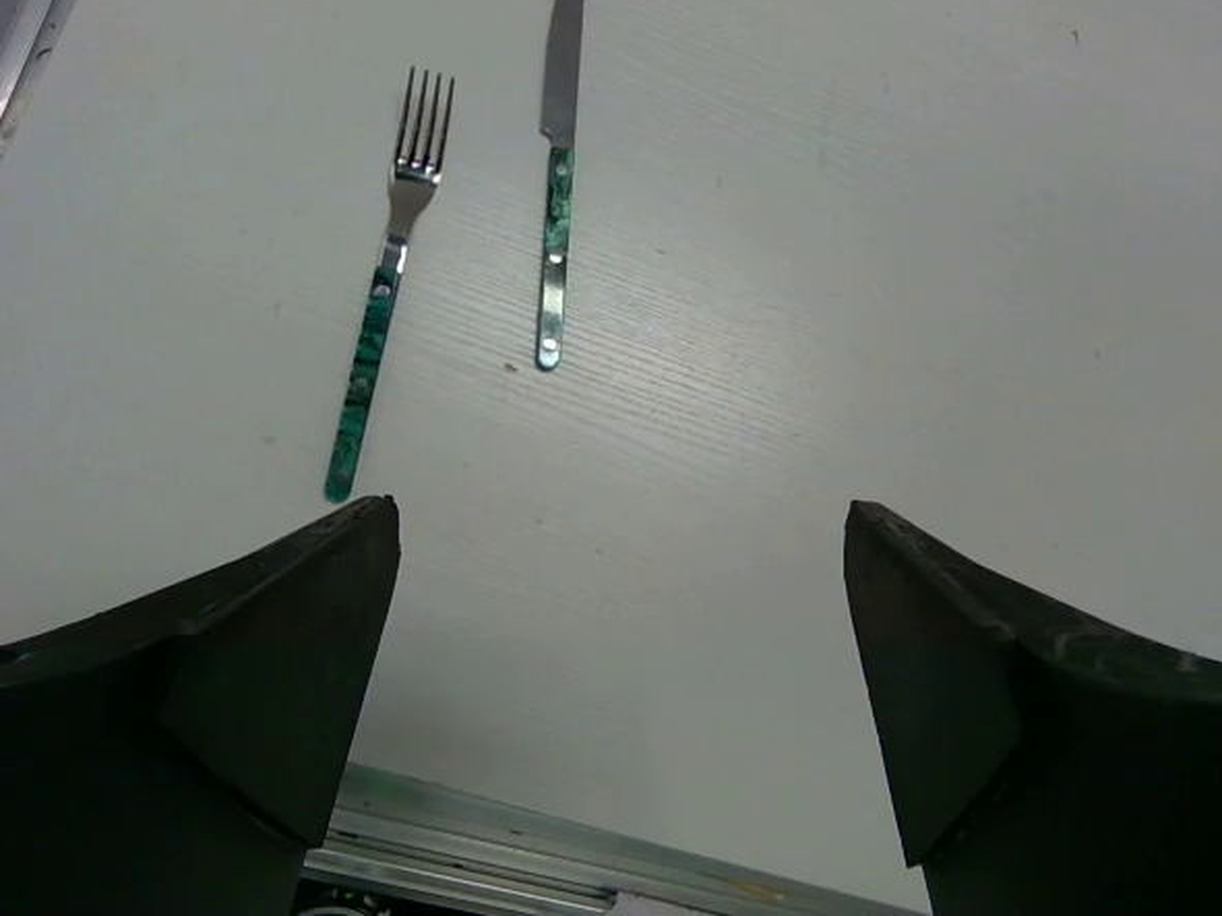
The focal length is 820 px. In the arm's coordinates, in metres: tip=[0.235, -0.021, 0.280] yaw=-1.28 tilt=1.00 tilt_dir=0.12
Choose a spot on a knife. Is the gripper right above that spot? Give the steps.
Knife: at (567, 17)
Going straight down, the gripper lands at: (500, 510)
Offset right in the image: about 0.027 m
Offset up in the image: about 0.261 m
Image right, in the arm's axes = (cos(yaw), sin(yaw)) = (cos(-1.28), sin(-1.28)) = (0.287, -0.958)
Image up, in the arm's axes = (-sin(yaw), cos(yaw)) = (0.958, 0.287)
Move = offset right * image right + offset up * image up = 0.027 * (0.287, -0.958) + 0.261 * (0.958, 0.287) = (0.258, 0.049) m
New position = tip + move = (0.235, -0.021) + (0.258, 0.049) = (0.493, 0.028) m
Distance to move = sqrt(0.258^2 + 0.049^2) = 0.263 m
Lined up (within 0.02 m)? 0.263 >= 0.02, so no
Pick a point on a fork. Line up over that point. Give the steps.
Fork: at (416, 170)
Going straight down, the gripper lands at: (500, 510)
Offset right in the image: about -0.047 m
Offset up in the image: about 0.171 m
Image right, in the arm's axes = (cos(yaw), sin(yaw)) = (cos(-1.28), sin(-1.28)) = (0.287, -0.958)
Image up, in the arm's axes = (-sin(yaw), cos(yaw)) = (0.958, 0.287)
Move = offset right * image right + offset up * image up = -0.047 * (0.287, -0.958) + 0.171 * (0.958, 0.287) = (0.150, 0.094) m
New position = tip + move = (0.235, -0.021) + (0.150, 0.094) = (0.385, 0.073) m
Distance to move = sqrt(0.150^2 + 0.094^2) = 0.177 m
Already lined up (within 0.02 m)? 0.177 >= 0.02, so no
